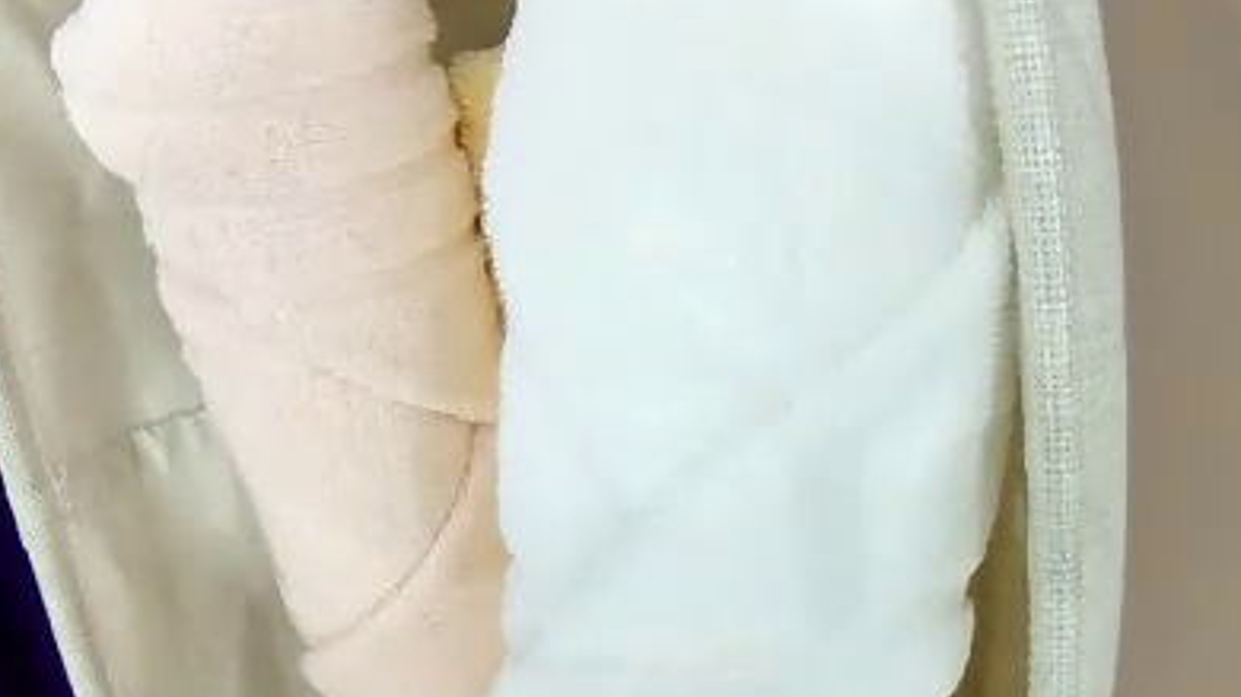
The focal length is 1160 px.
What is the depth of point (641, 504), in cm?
15.3
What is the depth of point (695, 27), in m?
0.138
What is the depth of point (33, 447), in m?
0.253
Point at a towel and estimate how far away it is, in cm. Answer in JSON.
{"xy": [749, 221], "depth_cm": 14.1}
